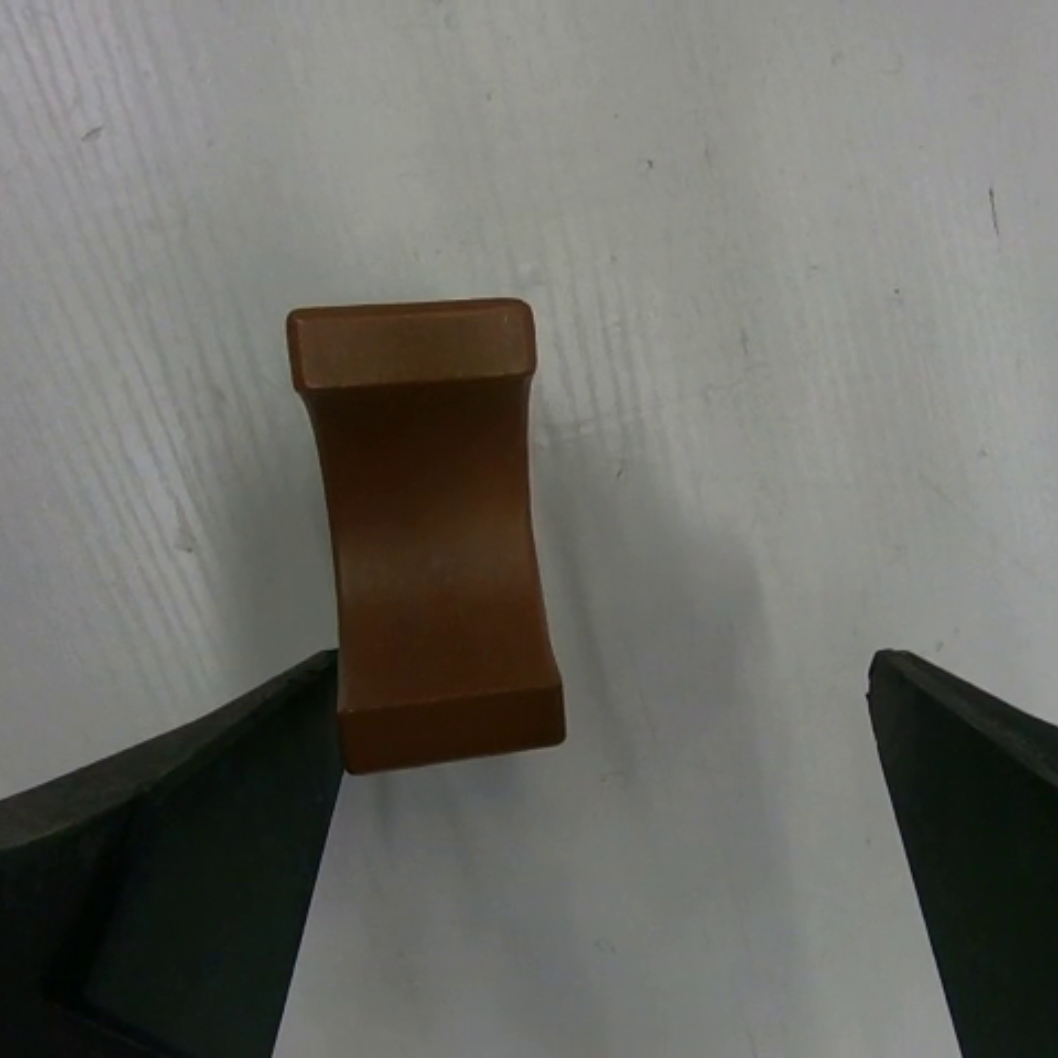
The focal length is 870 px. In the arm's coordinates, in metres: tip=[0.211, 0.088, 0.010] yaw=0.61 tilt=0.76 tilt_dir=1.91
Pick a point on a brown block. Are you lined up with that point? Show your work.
Brown block: pixel (413, 391)
Where the gripper would land if it went straight down: (588, 611)
Error right in the picture ≈ -0.033 m
Error up in the picture ≈ 0.043 m
Picture right, in the arm's axes = (cos(yaw), sin(yaw)) = (cos(0.61), sin(0.61)) = (0.820, 0.573)
Picture up, in the arm's axes = (-sin(yaw), cos(yaw)) = (-0.573, 0.820)
Move = error right × picture right + error up × picture up = -0.033 × (0.820, 0.573) + 0.043 × (-0.573, 0.820) = (-0.052, 0.016) m
New position = tip + move = (0.211, 0.088) + (-0.052, 0.016) = (0.159, 0.104) m
Distance to move = √((-0.052)² + 0.016²) = 0.054 m
Lined up (within 0.02 m)? 0.054 ≥ 0.02, so no
